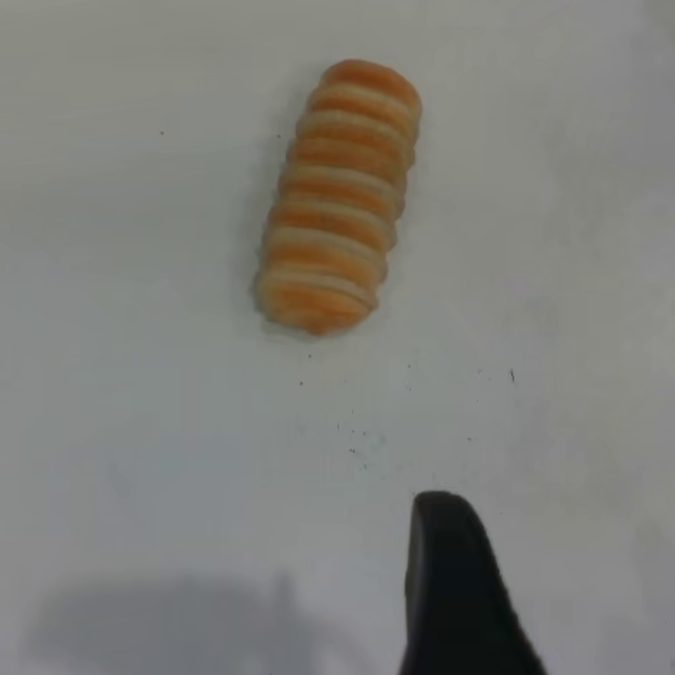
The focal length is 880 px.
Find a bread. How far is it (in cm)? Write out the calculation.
Location: (329, 237)
Endpoints: (303, 329), (379, 65)
Span in the image = sqrt((379 - 303)**2 + (329 - 65)**2) = 275 px
Actual span ~ 14.3 cm
Distance from the camera = focal length * actual span / span in the image = 880 * 14.3 / 275 = 45.8 cm
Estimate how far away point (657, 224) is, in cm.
47.5
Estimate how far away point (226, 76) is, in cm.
48.5
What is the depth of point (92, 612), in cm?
40.7
